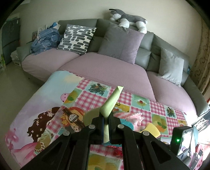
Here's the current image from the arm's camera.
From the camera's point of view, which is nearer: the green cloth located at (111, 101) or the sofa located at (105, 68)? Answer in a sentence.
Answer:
The green cloth is closer to the camera.
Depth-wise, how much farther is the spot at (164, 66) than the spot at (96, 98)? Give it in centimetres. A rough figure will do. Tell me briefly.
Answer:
35 centimetres behind.
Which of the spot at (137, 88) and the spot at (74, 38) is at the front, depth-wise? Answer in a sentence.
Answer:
The spot at (137, 88) is closer.
